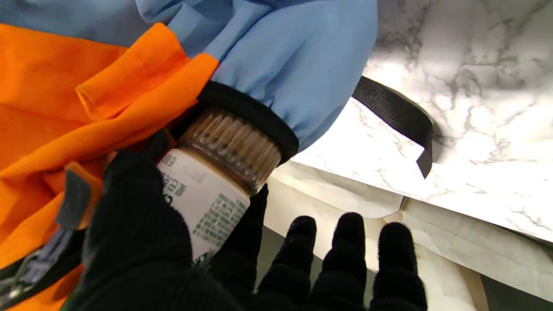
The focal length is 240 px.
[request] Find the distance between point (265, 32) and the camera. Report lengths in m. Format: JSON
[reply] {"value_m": 0.108}
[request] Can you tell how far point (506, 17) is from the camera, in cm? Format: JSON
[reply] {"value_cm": 12.5}
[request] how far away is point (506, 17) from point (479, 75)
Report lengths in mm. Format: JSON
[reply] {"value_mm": 43}
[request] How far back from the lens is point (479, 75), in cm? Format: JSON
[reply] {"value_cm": 16.0}
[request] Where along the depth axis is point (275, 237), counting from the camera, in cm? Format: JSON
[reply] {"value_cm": 66.6}
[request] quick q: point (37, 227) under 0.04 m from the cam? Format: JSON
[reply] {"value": false}
